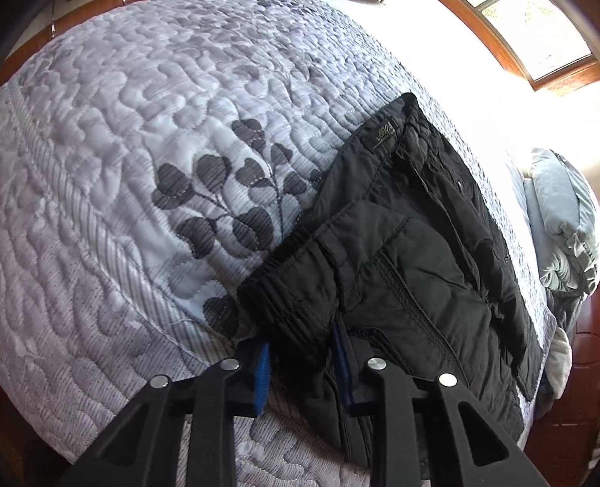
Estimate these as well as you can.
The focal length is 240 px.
Q: What is the distance between the grey quilted bed at x=147, y=110 and the surface at x=135, y=384, measured point to point?
A: 13.8 cm
B: 5.6 cm
C: 8.8 cm
D: 21.8 cm
A: A: 13.8 cm
Q: Estimate how far from the lens the grey quilted bed at x=147, y=110 is.
A: 6.6 cm
B: 13.9 cm
C: 9.6 cm
A: C: 9.6 cm
Q: What distance separates the surface at x=254, y=429 from the camera?
A: 14.9 cm
B: 9.1 cm
C: 5.6 cm
D: 24.2 cm
A: B: 9.1 cm
Q: What depth does the camera see the surface at x=401, y=97 at?
A: 38.2 cm
B: 9.9 cm
C: 15.5 cm
D: 24.3 cm
A: D: 24.3 cm
